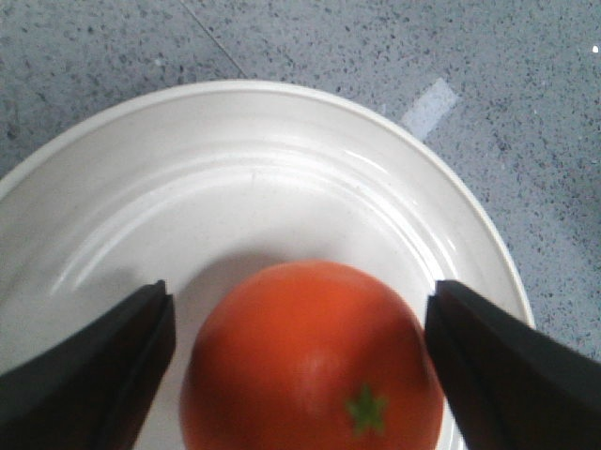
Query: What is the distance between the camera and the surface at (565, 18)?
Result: 274 mm
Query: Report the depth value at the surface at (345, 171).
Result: 181 mm
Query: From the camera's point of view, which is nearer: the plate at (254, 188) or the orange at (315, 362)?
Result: the orange
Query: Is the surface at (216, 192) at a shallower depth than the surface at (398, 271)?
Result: yes
